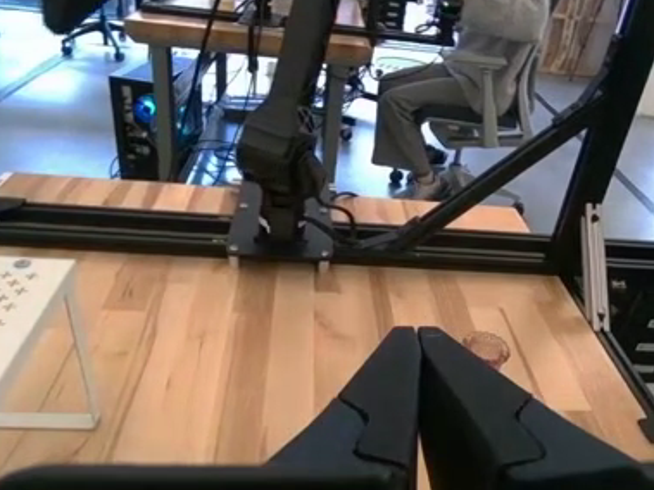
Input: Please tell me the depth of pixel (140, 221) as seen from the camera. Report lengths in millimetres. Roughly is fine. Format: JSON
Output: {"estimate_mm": 744}
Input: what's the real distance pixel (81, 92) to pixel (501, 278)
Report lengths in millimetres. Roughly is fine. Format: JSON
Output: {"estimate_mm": 3684}
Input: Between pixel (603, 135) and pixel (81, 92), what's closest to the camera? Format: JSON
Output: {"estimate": "pixel (603, 135)"}
